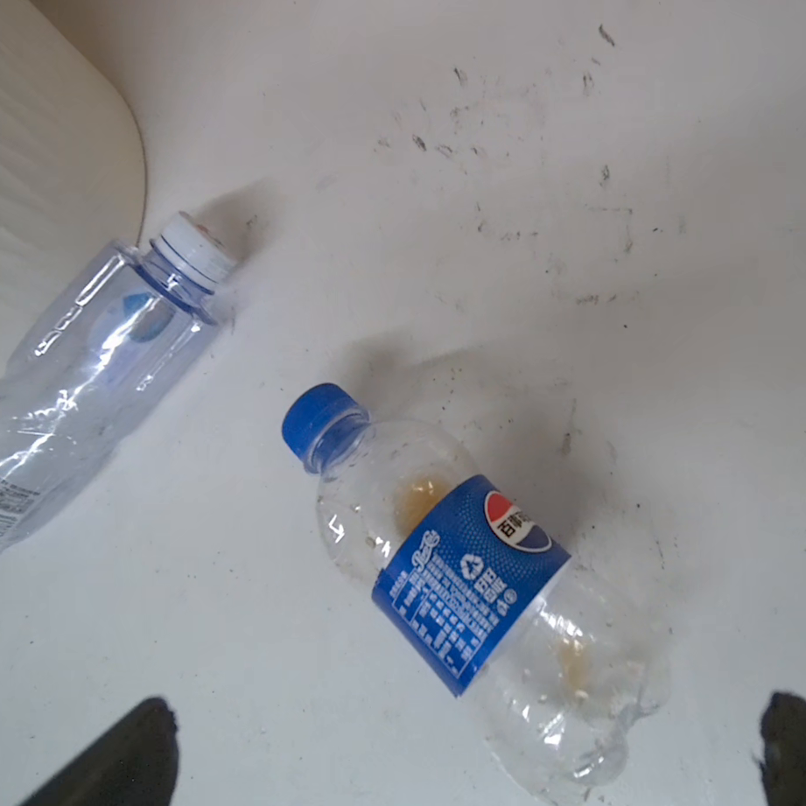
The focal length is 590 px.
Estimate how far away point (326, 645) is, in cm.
25.0
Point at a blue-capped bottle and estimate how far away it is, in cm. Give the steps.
Position in the image: (516, 624)
Endpoints: (321, 385), (626, 755)
Size in pixels = √((626 - 321)² + (755 - 385)²) = 480 px
Real size ≈ 15.5 cm
Depth = focal length × real size / size in pixels = 590 × 15.5 / 480 = 19.1 cm
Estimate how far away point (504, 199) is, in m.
0.274
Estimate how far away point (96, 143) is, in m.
0.289
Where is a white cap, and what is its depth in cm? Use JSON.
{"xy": [184, 241], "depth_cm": 25.6}
